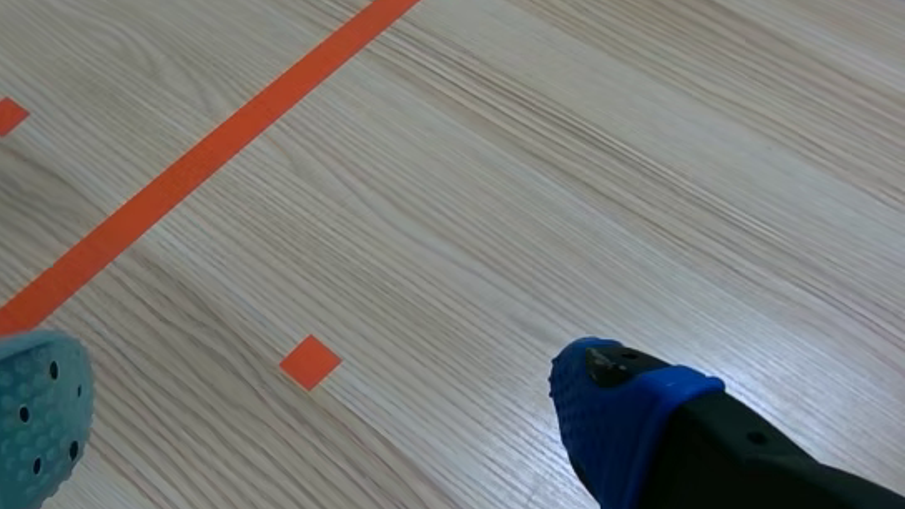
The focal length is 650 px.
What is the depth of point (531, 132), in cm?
34.3
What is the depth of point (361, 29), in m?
0.374
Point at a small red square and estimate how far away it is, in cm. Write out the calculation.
Pixel: (311, 360)
Edge pixels: (294, 378), (324, 347)
Apparent span = sqrt((324 - 294)^2 + (378 - 347)^2) = 43 px
Physical span ≈ 1.9 cm
Depth = focal length * physical span / apparent span = 650 * 1.9 / 43 = 28.7 cm
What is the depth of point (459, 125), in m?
0.344
